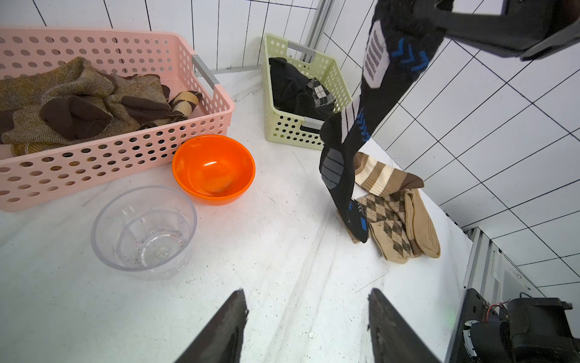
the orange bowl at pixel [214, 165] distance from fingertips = 11.3 in
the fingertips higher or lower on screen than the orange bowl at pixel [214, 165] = lower
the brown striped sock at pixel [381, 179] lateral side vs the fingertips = right
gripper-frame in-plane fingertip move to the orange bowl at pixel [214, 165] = left 5.5 in; down 1.6 in
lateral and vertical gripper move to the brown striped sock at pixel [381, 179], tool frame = right 7.4 in; down 4.6 in
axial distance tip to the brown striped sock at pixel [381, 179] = 14.0 in
